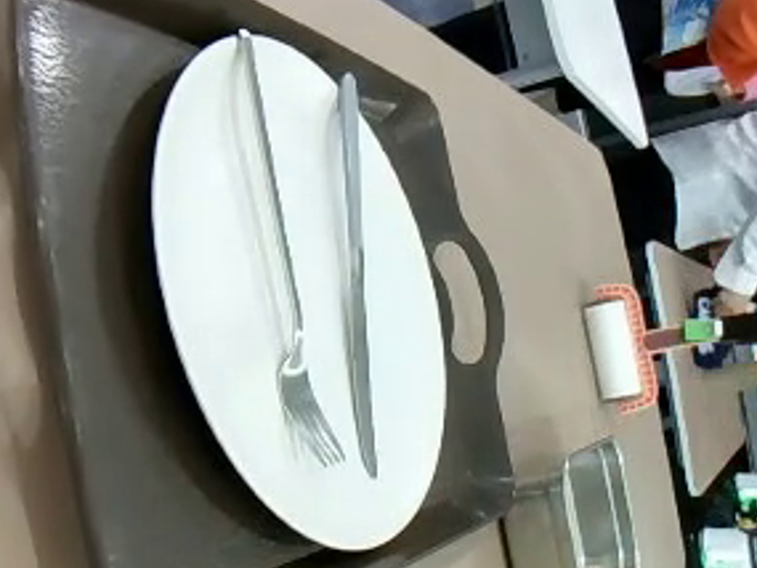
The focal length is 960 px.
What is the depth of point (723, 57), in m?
2.071
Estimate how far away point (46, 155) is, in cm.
33.0
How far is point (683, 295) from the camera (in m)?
2.473
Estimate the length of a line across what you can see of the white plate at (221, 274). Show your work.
Actual span: about 25.2 cm
Edges: (216, 44), (382, 543)
Span in the image = sqrt((382 - 216)^2 + (543 - 44)^2) = 526 px
